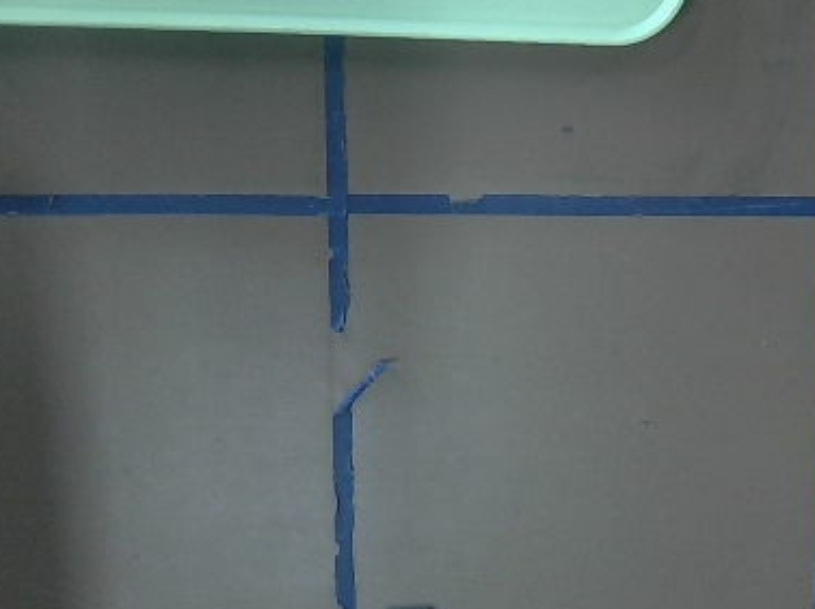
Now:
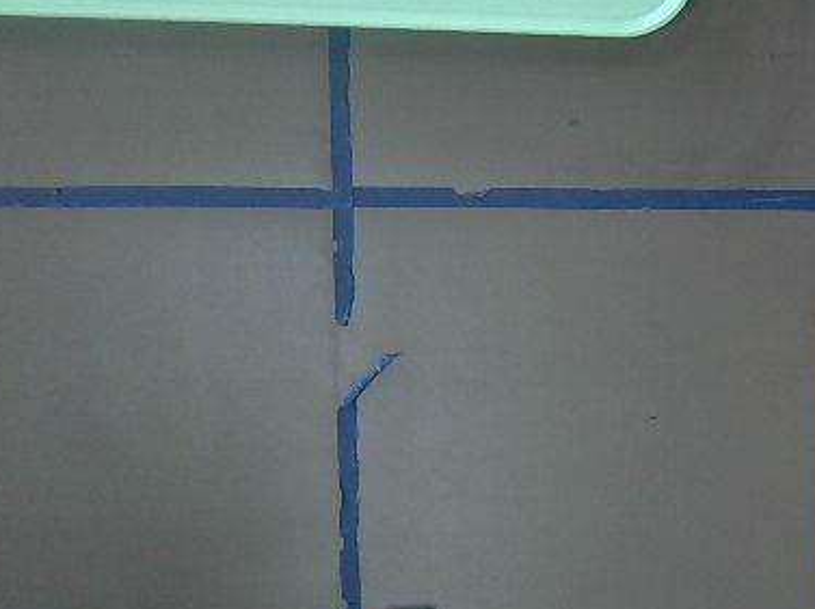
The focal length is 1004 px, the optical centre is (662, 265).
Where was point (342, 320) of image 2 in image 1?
[337, 327]
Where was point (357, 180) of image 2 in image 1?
[352, 187]
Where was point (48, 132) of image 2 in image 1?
[44, 140]
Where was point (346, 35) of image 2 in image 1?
[341, 44]
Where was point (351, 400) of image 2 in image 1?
[346, 407]
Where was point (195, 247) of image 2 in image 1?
[191, 254]
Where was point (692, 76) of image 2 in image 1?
[685, 84]
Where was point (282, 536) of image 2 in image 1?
[277, 542]
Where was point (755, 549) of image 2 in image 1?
[749, 554]
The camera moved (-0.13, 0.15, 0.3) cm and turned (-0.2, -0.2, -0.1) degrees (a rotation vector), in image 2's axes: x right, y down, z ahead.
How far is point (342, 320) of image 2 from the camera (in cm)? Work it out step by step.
Match in image 1: (337, 327)
Lens distortion: small
Corrected for the turn = (337, 327) rotated by (0.2, 0.2, 0.1) degrees = (341, 323)
Disparity in y = 323 - 320 = 3 px, too small to triangulate
Depth ≈ 49.4 cm
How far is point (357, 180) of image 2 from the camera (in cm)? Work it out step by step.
Match in image 1: (352, 187)
Lens distortion: small
Corrected for the turn = (352, 187) rotated by (0.2, 0.2, 0.1) degrees = (356, 183)
Disparity in y = 183 - 180 = 3 px, too small to triangulate
Depth ≈ 48.5 cm
